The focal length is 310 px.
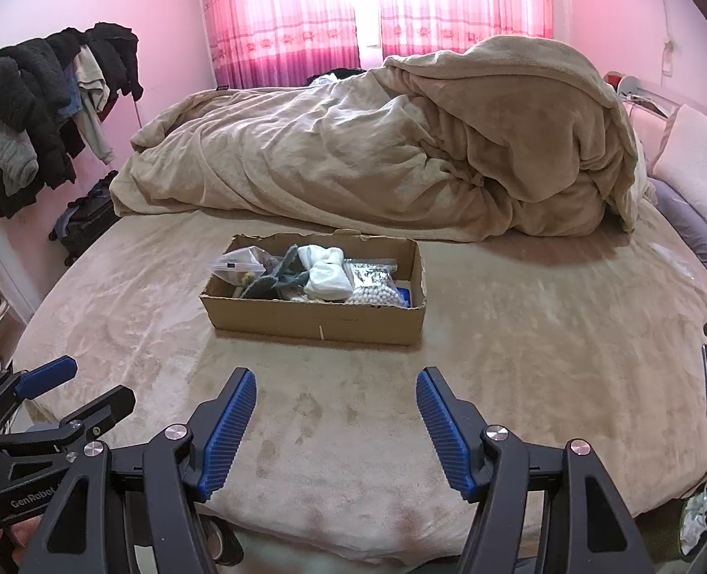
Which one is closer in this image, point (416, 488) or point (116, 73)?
point (416, 488)

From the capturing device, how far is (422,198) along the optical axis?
1.570ft

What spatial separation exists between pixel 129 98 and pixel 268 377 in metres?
2.112

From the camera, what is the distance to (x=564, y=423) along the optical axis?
10.16 inches

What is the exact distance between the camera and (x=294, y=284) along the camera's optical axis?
0.336 m

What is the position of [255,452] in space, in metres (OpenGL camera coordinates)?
(-0.096, -0.165, -0.262)

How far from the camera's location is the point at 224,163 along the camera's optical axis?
0.541 meters

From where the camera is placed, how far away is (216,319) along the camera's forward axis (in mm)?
347

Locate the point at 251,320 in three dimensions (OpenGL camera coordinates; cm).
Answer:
(-11.7, -3.9, -33.8)

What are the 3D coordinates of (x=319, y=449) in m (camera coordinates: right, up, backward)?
(-0.031, -0.157, -0.267)

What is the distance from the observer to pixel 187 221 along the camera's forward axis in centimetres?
59.2

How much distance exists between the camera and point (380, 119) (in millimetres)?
452

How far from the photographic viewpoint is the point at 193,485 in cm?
6.1

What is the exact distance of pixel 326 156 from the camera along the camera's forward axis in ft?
1.588

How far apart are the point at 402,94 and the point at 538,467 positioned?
2.094 ft

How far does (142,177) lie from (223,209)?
264mm

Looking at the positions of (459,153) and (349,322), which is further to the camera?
(459,153)

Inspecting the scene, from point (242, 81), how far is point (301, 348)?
2.948 meters

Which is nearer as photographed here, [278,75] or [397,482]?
[397,482]

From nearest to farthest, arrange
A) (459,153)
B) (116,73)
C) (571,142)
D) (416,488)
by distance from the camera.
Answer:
(416,488) < (571,142) < (459,153) < (116,73)

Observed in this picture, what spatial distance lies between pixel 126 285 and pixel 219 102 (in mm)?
614

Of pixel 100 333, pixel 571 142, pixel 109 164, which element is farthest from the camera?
pixel 109 164

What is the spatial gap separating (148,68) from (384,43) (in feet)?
6.170
